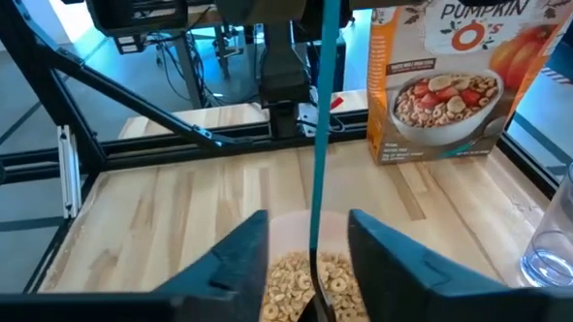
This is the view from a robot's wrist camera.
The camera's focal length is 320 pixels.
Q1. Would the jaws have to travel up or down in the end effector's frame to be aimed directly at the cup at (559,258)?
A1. down

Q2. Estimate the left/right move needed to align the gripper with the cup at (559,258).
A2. 27.3 cm to the right

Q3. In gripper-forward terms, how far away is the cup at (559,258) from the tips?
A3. 17.8 cm

